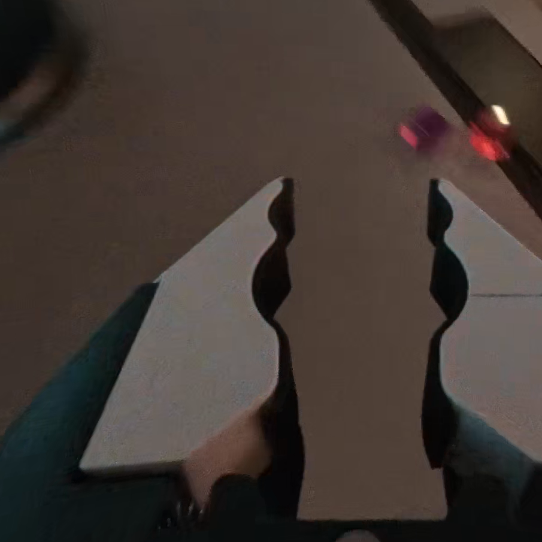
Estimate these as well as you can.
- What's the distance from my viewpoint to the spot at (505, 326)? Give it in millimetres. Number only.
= 79
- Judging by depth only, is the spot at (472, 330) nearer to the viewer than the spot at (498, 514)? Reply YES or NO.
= NO
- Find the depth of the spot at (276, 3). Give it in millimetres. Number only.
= 466
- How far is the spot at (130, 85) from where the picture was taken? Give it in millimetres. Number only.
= 412
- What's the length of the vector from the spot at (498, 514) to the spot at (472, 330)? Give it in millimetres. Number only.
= 31
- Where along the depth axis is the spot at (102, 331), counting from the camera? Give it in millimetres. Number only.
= 93
